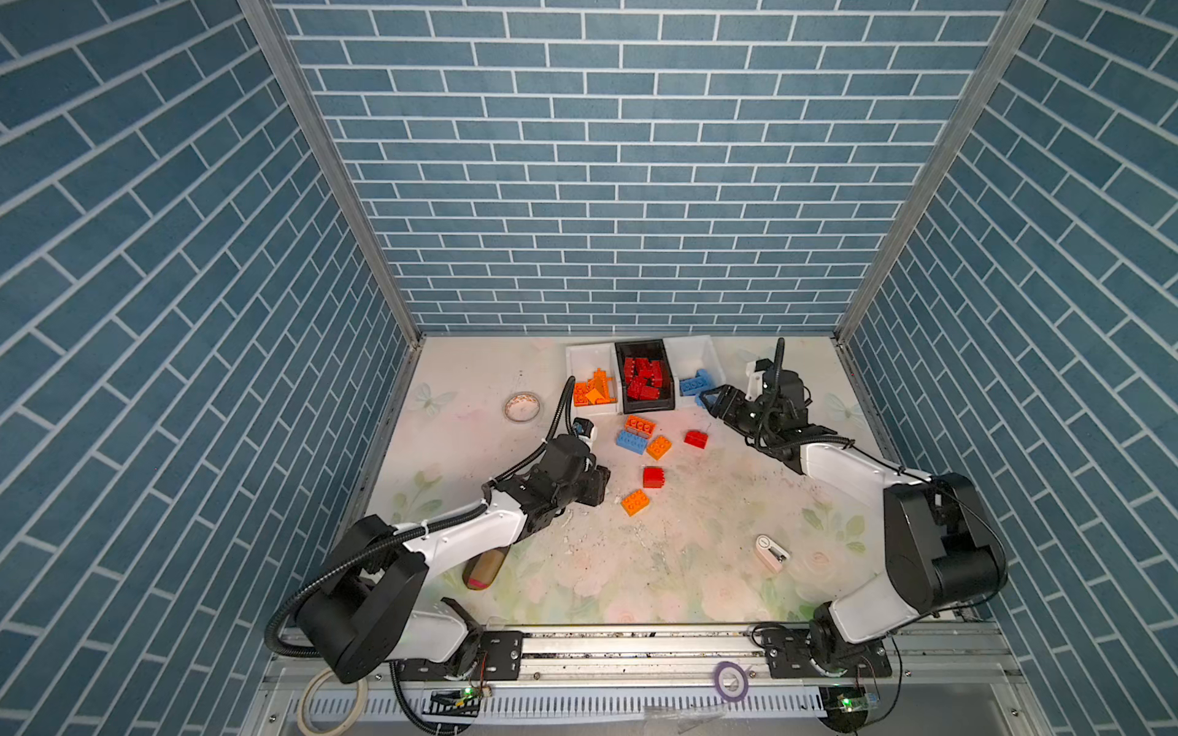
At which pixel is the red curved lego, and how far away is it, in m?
(691, 437), 1.020 m
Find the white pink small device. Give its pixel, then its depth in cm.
(770, 552), 84.6 cm
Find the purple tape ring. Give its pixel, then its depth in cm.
(731, 682), 73.1 cm
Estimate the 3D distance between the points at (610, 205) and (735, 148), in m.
0.273
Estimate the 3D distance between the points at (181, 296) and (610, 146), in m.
0.717
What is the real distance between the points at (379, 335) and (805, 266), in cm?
105.9
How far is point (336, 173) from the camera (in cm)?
89.5
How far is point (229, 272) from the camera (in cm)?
67.5
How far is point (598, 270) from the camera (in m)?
1.112
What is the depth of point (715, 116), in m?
0.839
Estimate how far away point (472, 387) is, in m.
1.120
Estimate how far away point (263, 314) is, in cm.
74.0
